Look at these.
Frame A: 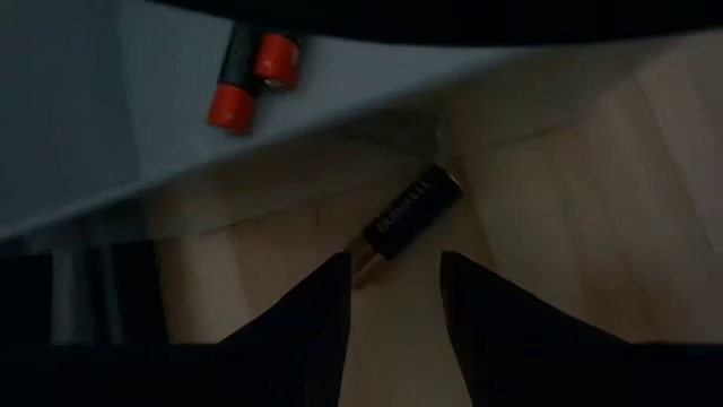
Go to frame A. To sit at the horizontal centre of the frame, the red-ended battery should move right.
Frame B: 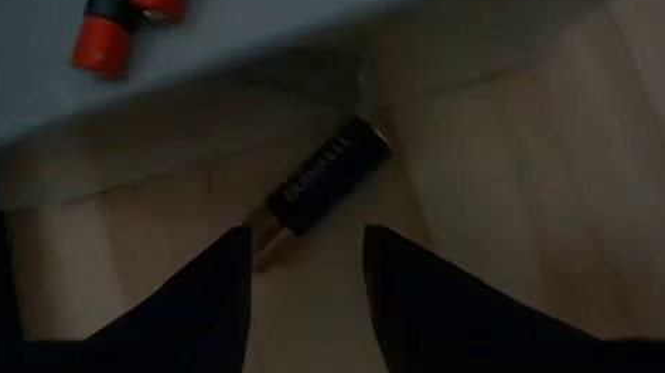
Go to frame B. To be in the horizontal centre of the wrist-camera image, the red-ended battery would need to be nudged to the right.
